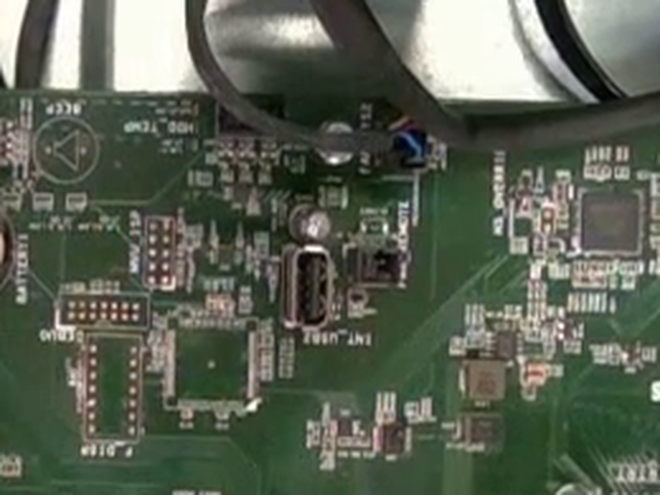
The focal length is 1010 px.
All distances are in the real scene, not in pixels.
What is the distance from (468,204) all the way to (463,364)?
0.030m

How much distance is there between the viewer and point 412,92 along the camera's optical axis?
0.504ft

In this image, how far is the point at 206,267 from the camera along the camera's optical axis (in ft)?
0.614

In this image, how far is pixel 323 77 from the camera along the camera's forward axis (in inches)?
7.99

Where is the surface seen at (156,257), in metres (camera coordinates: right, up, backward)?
(-0.033, -0.002, -0.186)

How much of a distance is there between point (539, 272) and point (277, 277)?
4.9 centimetres

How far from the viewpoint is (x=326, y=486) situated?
190mm

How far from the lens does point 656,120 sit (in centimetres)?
19.4

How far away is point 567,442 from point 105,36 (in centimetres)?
11.9

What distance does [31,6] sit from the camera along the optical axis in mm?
195

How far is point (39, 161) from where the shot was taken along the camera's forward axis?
18.2 cm

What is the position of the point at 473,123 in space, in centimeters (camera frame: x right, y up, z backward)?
(2.4, 2.2, -18.2)

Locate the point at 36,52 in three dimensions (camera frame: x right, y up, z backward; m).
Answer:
(-0.058, 0.039, -0.193)

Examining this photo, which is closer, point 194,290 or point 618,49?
point 194,290

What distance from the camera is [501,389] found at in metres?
0.194

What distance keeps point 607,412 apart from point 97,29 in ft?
0.406

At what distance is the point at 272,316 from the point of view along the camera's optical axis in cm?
18.9

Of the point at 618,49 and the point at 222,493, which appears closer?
the point at 222,493

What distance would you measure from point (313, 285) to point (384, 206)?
0.078 feet

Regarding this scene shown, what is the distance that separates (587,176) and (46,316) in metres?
0.105

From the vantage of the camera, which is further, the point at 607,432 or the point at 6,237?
the point at 607,432
